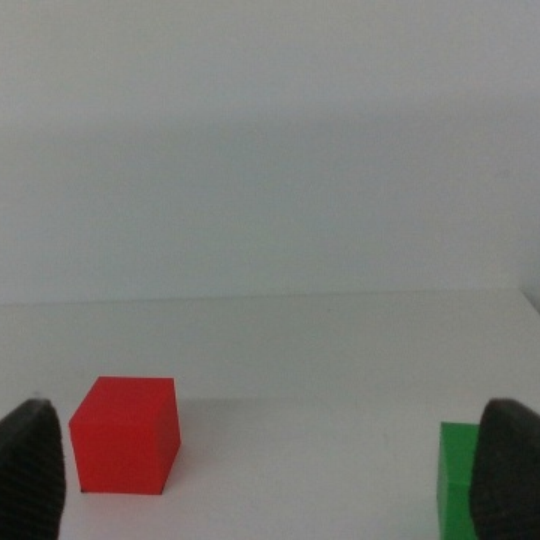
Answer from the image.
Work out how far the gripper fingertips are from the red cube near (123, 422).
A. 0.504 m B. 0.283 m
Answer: B
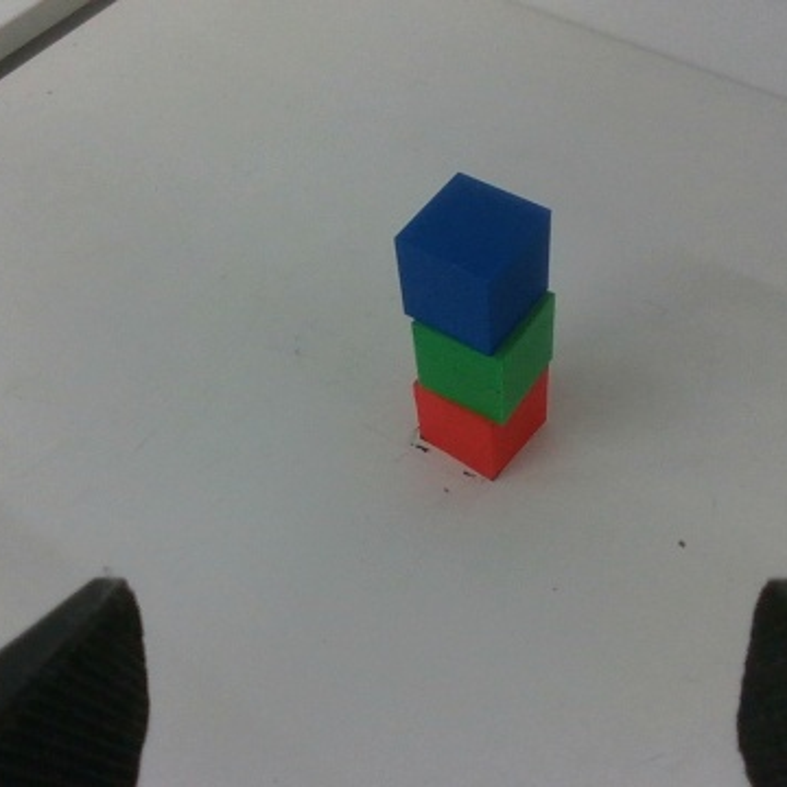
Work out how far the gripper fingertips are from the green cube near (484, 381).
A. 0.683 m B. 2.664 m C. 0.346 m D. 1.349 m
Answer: C
